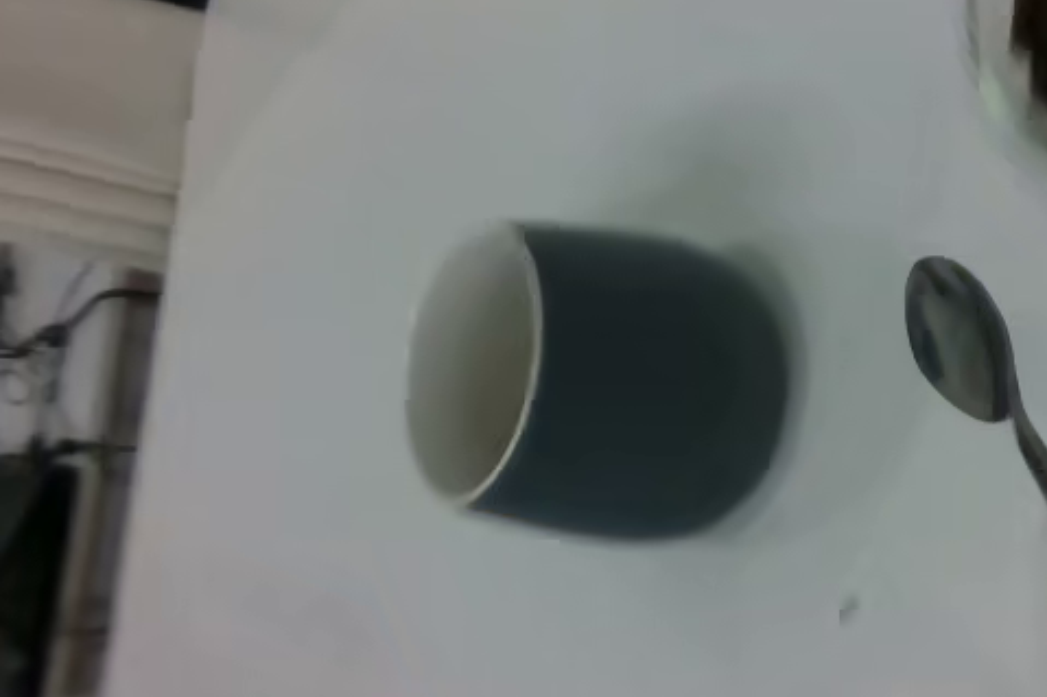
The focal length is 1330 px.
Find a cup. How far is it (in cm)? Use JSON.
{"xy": [600, 374], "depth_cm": 35.1}
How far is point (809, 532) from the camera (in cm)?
38.3
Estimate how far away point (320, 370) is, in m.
0.679
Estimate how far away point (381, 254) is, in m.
0.638
